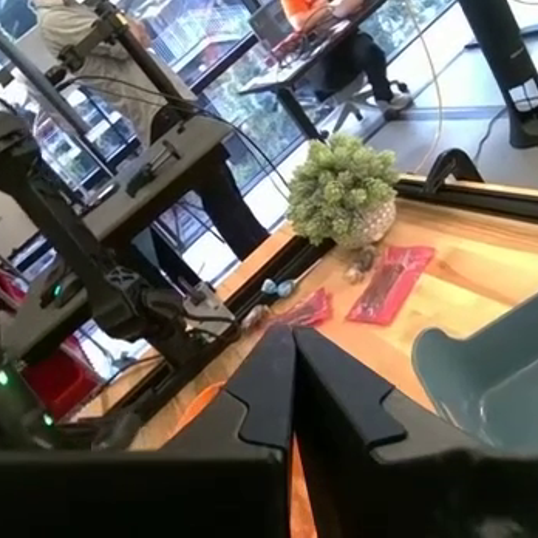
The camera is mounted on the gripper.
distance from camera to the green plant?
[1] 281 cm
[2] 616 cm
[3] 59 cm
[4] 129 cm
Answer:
3
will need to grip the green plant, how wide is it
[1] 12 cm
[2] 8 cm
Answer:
1
